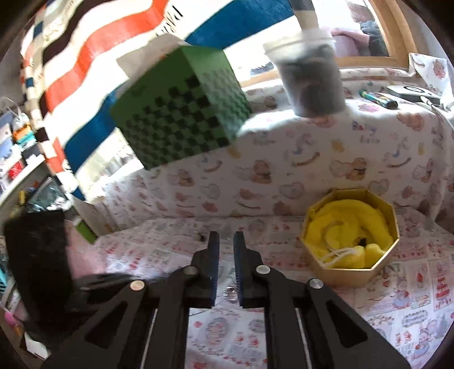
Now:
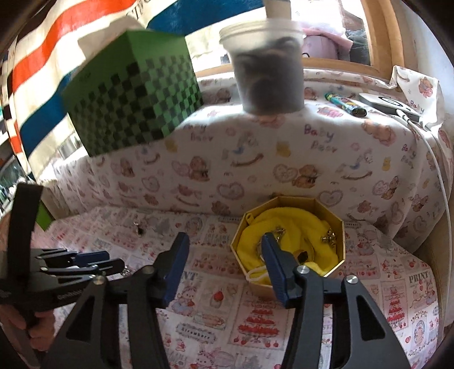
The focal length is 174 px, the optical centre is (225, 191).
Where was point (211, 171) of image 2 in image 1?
[273, 172]
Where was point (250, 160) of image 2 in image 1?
[309, 159]
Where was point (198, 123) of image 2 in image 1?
[259, 129]
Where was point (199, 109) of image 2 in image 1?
[250, 116]
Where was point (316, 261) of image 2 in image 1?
[376, 243]
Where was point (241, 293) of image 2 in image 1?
hidden
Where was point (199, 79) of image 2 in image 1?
[244, 89]
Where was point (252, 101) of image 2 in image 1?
[304, 105]
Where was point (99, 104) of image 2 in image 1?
[156, 117]
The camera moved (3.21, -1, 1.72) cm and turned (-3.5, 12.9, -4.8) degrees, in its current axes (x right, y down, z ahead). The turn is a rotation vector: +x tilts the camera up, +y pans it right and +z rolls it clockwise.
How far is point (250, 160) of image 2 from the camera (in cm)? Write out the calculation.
Same point in image 1: (309, 159)
Lens distortion: too large to triangulate
Depth by eye ≈ 19.2 cm
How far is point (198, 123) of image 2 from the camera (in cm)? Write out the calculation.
Same point in image 1: (259, 129)
Lens distortion: too large to triangulate
Depth by eye ≈ 18.2 cm
